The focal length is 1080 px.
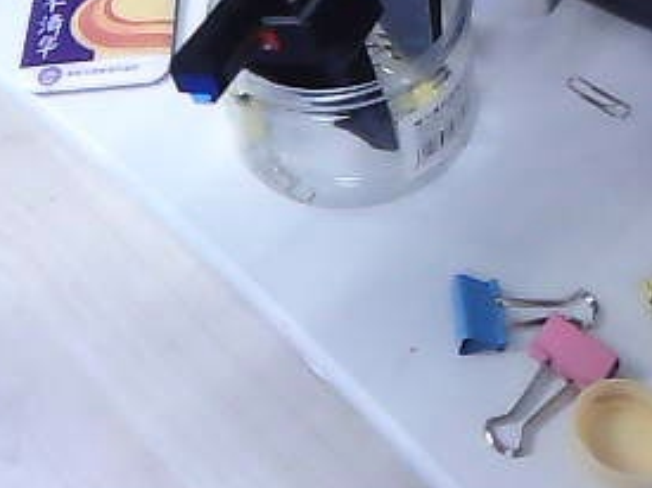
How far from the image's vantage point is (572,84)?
43.4 centimetres

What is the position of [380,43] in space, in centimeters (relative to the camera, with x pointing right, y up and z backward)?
(1.8, 6.5, -34.8)

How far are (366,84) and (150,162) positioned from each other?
0.12 meters

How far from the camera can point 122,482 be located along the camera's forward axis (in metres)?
0.42

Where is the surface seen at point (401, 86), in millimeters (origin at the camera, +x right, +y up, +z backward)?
(26, 54, -365)

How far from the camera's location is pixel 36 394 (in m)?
0.45

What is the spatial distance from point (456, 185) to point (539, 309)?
0.199 feet

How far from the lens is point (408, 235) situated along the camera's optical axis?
1.325 feet

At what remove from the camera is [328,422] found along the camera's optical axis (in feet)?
1.41

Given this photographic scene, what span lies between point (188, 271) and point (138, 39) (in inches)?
4.16

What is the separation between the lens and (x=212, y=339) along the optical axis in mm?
455

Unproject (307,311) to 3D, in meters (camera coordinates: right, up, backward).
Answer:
(-0.007, -0.024, -0.391)

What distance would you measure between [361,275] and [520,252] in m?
0.06

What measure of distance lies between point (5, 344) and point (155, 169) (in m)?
0.10

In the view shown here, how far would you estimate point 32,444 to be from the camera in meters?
0.44

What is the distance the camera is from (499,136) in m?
0.42

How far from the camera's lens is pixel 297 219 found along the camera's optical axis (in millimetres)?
414
